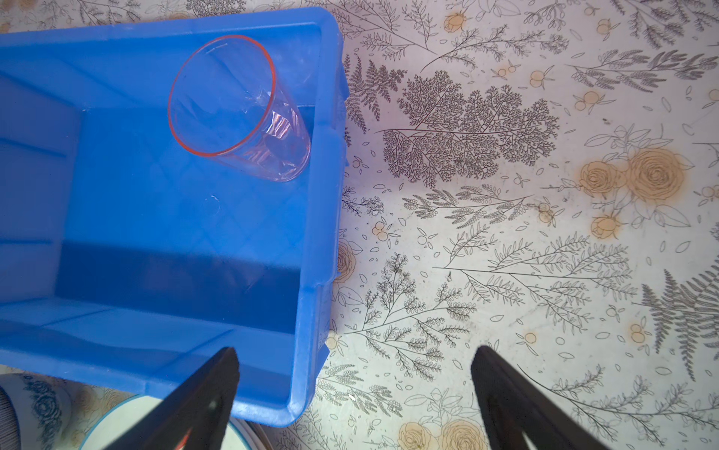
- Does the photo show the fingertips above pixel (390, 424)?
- Yes.
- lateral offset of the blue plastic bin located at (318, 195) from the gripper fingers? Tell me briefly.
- Close to 2.0 cm left.
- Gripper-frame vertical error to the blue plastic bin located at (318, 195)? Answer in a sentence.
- Shift 3.0 cm up to line up.
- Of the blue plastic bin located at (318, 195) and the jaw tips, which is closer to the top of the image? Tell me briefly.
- The blue plastic bin located at (318, 195) is closer to the top edge than the jaw tips.
